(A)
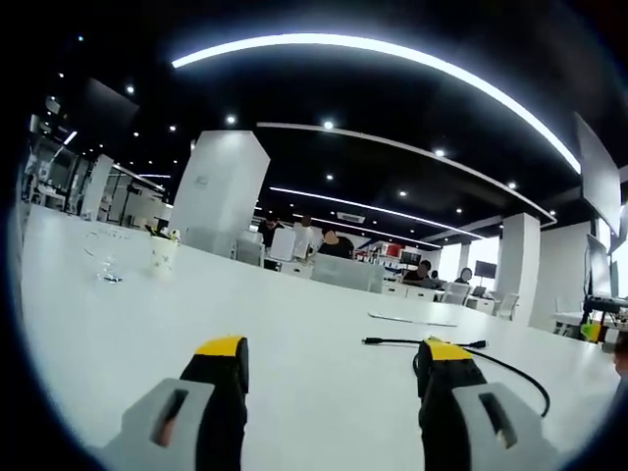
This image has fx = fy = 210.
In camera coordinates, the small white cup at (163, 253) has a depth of 0.335 m.
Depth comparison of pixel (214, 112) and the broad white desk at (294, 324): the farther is pixel (214, 112).
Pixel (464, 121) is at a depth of 1.942 m.
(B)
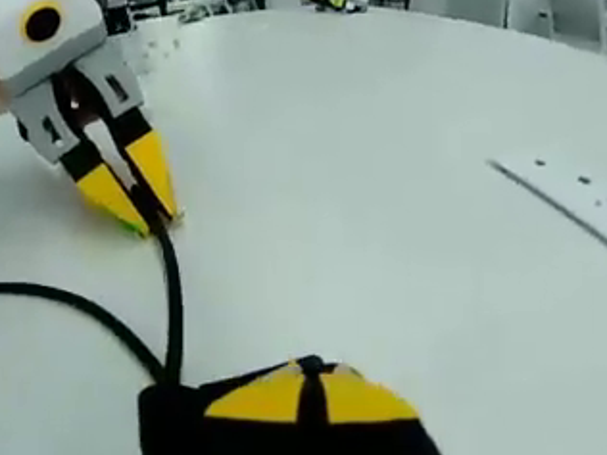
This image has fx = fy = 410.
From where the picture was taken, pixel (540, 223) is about 0.196 m away.
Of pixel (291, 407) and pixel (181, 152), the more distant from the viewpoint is pixel (181, 152).
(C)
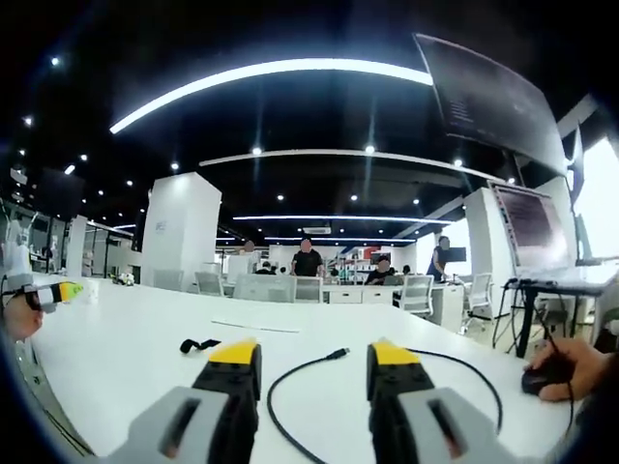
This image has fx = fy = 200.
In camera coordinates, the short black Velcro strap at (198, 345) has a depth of 0.331 m.
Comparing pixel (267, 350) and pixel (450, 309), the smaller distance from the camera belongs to pixel (267, 350).
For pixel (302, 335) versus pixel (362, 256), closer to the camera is pixel (302, 335).
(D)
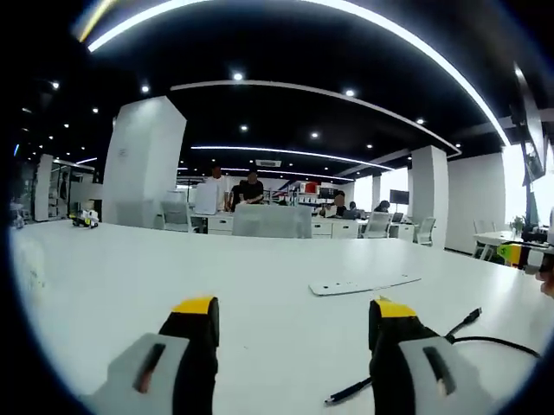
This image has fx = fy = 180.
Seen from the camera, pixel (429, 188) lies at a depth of 3.202 m.
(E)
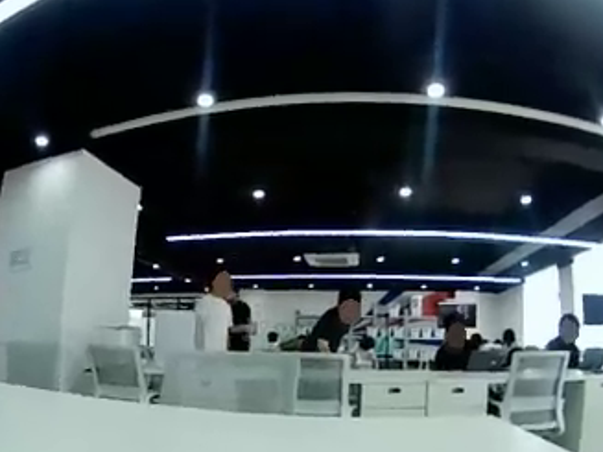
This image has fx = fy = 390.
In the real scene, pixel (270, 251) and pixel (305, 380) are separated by 3.426 m, point to point.
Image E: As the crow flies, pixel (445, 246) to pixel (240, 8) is 4.407 m.
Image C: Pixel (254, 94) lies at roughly 1.867 m from the camera.
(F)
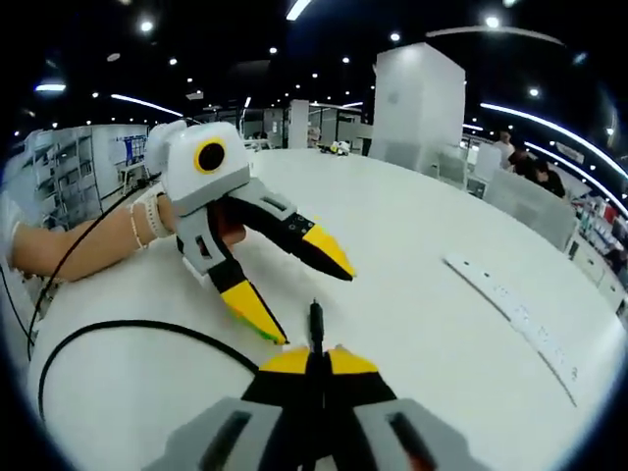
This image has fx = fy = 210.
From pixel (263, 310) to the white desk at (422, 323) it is 0.128 m.
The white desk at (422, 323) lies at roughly 0.151 m from the camera.
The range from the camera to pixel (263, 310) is 0.126 m.
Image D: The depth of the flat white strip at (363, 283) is 0.365 m.
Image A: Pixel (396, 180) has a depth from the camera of 4.074 m.
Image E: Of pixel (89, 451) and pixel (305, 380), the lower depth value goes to pixel (89, 451).
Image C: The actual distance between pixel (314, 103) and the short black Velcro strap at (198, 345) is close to 2.646 m.
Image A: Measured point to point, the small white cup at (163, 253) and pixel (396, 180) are 4.343 m apart.
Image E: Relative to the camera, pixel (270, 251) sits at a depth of 5.532 m.
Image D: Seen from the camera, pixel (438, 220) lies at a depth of 3.111 m.
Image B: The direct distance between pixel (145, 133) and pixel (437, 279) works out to 0.171 m.
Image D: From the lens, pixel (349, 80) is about 2.174 m away.
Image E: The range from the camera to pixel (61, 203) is 2.787 m.
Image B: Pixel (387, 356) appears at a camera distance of 0.141 m.
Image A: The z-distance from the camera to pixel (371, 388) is 0.178 m.
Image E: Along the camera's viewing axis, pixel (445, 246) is 5.471 m out.
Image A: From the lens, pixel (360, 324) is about 0.443 m away.
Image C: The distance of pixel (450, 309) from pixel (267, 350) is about 2.859 m.
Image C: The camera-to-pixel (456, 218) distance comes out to 5.186 m.
